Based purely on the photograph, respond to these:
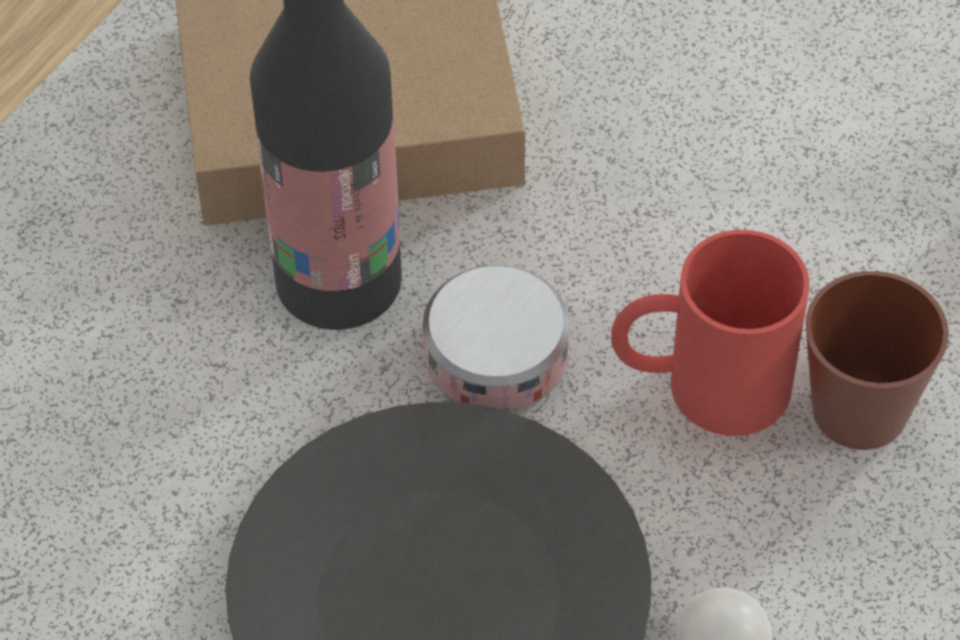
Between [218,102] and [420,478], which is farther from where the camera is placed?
[218,102]

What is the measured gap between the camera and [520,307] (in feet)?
4.796

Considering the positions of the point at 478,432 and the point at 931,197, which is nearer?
the point at 478,432

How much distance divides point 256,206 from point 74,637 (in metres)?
0.298

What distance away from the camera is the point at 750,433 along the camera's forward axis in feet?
4.763

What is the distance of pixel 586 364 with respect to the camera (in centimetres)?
148.1

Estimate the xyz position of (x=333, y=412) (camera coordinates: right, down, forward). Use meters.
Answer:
(-0.084, 0.053, 1.463)

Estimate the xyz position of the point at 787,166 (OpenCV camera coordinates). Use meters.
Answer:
(0.189, -0.095, 1.564)

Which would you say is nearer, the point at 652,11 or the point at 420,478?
the point at 420,478

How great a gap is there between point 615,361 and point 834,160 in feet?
0.670

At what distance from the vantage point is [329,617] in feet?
4.535

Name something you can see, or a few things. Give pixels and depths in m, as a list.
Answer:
- cup (872, 348): 1.458 m
- mug (717, 356): 1.392 m

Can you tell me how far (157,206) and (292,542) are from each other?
260 millimetres

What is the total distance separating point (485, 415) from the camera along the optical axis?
56.61 inches

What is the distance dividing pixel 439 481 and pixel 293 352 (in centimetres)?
12.7

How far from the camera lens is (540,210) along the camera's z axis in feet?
5.073

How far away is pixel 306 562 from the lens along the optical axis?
1.398 metres

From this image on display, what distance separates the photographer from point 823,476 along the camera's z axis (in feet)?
4.712
